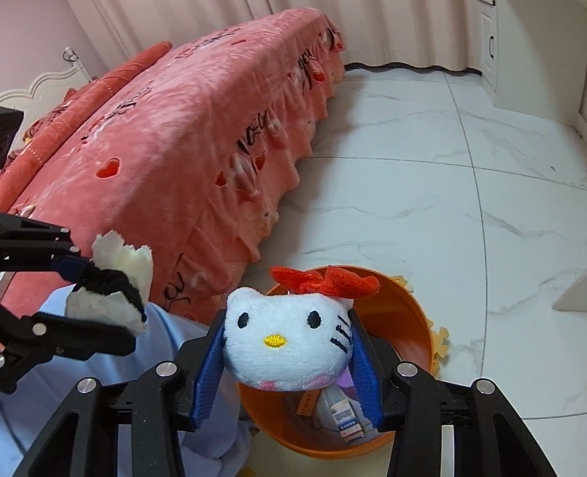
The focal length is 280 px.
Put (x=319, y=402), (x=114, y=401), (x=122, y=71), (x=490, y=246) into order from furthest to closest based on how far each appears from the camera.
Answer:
(x=122, y=71), (x=490, y=246), (x=319, y=402), (x=114, y=401)

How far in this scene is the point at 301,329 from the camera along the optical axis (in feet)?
0.32

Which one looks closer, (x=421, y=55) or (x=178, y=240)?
(x=178, y=240)

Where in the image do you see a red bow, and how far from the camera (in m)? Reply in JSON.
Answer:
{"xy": [335, 283], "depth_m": 0.106}

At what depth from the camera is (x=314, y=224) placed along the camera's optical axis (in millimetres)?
854

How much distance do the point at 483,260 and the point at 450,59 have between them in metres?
1.33

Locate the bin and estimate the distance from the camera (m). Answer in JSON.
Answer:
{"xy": [414, 306], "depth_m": 0.283}

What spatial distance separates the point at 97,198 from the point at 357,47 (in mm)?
1684

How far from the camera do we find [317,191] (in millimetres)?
934

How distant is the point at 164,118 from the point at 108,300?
1.431 feet

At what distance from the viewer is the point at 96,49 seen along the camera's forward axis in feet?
5.37

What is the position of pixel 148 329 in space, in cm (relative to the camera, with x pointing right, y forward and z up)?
(-17.0, 28.3, -10.7)

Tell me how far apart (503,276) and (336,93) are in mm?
1222

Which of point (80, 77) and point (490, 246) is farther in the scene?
point (80, 77)

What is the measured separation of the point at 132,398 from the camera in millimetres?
59

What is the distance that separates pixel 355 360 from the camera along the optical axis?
9.3cm

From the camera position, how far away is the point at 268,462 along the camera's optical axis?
44.3 cm

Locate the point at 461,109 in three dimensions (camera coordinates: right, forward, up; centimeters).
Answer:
(80.1, 103.6, 61.4)

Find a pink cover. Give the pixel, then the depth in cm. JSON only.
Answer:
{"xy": [175, 131], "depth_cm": 43.5}

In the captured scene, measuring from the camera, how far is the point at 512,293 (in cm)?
54.1
